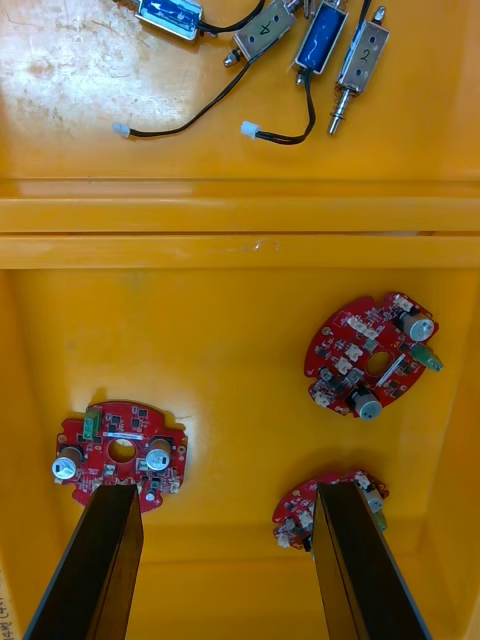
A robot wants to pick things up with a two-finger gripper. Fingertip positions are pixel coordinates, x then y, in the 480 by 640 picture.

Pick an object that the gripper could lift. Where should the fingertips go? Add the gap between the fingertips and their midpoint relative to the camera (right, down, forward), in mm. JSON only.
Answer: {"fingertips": [[291, 398], [396, 393]], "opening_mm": 74, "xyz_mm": [79, 59, 273]}

